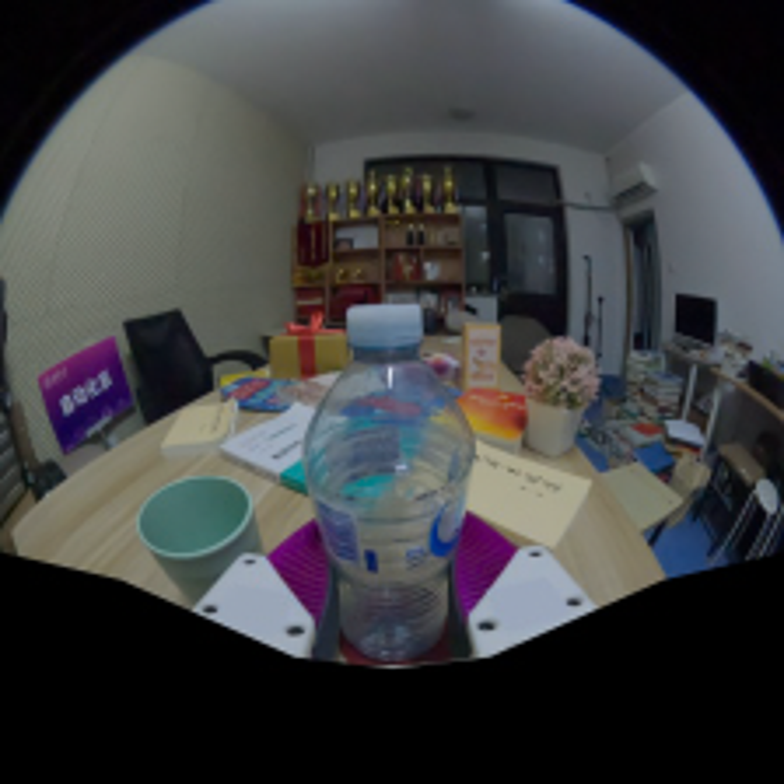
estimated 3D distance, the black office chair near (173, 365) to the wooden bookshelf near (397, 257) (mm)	2388
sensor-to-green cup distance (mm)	175
